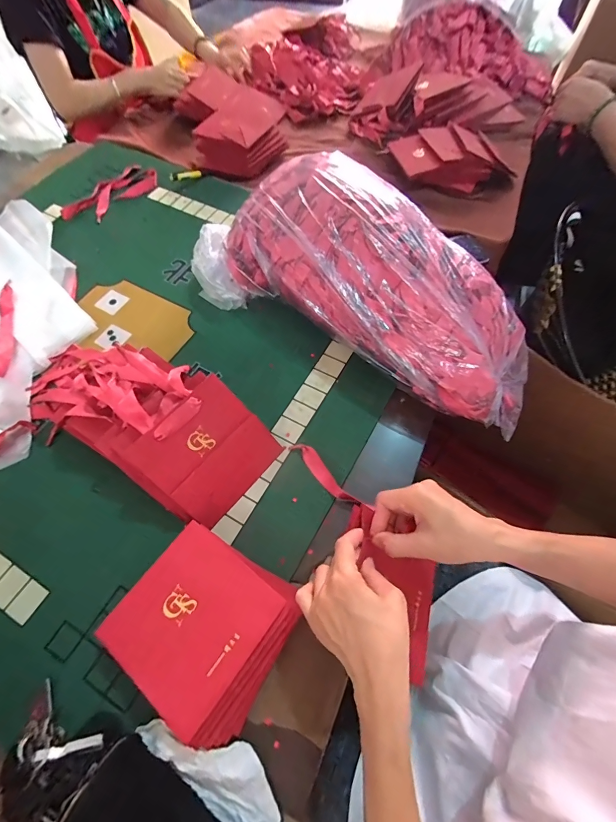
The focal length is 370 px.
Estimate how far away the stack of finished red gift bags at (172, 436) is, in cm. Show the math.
Opposite edges: (59, 356), (251, 485)
True size: about 30.2 cm
Apparent size = sqrt((251 - 59)^2 + (485 - 356)^2) = 231 px
Depth = focal length * true size / apparent size = 370 * 30.2 / 231 = 48.4 cm
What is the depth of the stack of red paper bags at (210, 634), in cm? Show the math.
Opposite edges: (285, 581), (178, 740)
True size: about 20.3 cm
Apparent size = sqrt((285 - 178)^2 + (740 - 581)^2) = 192 px
Depth = focal length * true size / apparent size = 370 * 20.3 / 192 = 39.1 cm
